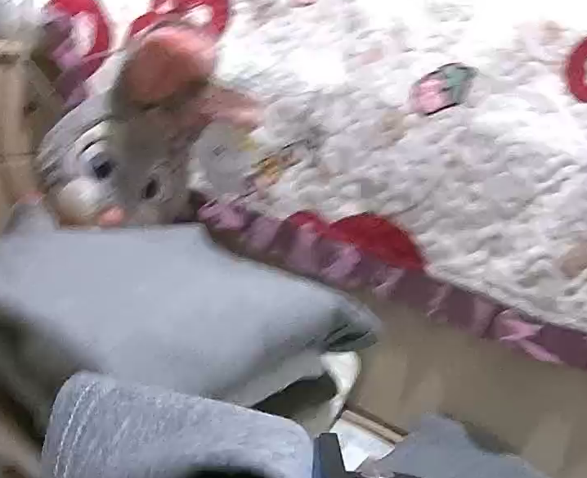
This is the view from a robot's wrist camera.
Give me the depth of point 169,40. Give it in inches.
24.7
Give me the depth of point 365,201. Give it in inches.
28.4
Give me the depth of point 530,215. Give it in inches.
24.4
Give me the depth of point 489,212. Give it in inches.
25.5
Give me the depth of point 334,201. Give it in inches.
29.3
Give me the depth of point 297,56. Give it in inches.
30.8
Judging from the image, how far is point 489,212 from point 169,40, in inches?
15.4
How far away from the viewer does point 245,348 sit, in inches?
17.3
